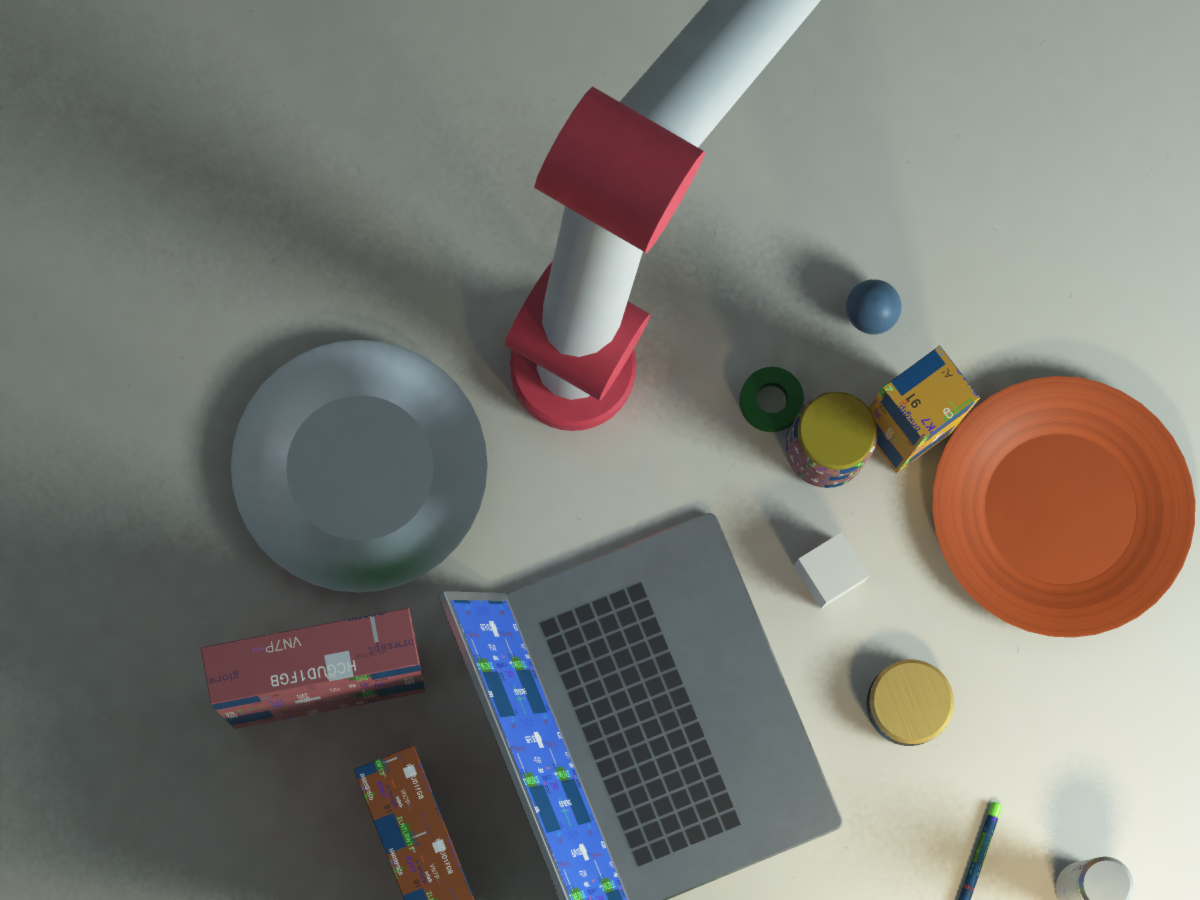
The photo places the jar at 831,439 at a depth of 3.11 metres.
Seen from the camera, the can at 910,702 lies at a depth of 3.14 metres.
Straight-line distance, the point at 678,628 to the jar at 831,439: 0.25 metres.
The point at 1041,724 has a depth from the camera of 3.18 metres.
